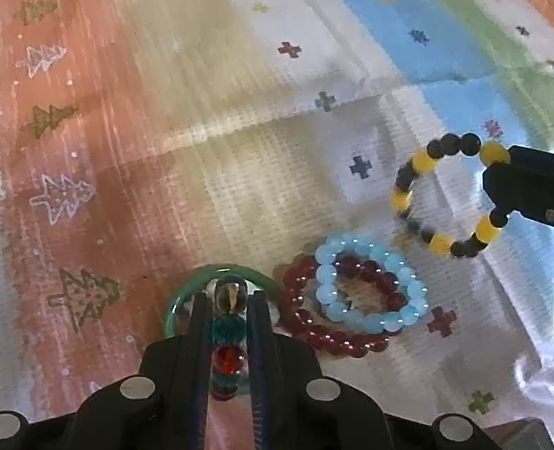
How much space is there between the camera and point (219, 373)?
0.125 meters

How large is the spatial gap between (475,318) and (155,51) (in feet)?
0.981

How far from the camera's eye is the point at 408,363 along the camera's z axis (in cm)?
23.7

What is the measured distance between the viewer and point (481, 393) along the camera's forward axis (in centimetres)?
23.1

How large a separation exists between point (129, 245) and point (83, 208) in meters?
0.038

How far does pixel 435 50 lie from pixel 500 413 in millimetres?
310

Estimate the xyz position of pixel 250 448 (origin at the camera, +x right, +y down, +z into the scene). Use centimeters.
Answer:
(-1.1, 11.6, 20.4)

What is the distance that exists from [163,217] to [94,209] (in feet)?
0.142

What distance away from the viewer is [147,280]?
232 millimetres

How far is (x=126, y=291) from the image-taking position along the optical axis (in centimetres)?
22.7

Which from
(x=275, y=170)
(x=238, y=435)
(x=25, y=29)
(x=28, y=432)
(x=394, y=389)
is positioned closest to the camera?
(x=28, y=432)

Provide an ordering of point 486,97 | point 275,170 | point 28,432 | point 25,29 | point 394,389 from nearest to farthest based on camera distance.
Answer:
1. point 28,432
2. point 394,389
3. point 275,170
4. point 25,29
5. point 486,97

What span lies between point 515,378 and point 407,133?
0.618 ft

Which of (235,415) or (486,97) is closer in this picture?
(235,415)

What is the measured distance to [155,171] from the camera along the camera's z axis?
262 millimetres

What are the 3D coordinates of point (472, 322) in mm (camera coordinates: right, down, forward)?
(126, 62, 251)

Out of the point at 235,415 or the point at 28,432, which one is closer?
the point at 28,432

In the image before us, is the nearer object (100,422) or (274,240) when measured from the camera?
(100,422)

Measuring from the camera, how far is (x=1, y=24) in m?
0.295

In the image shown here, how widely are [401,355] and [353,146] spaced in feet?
0.465

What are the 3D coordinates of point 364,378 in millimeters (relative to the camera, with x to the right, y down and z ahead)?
(51, 86, 230)

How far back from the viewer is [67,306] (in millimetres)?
215

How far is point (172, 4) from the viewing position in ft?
1.092
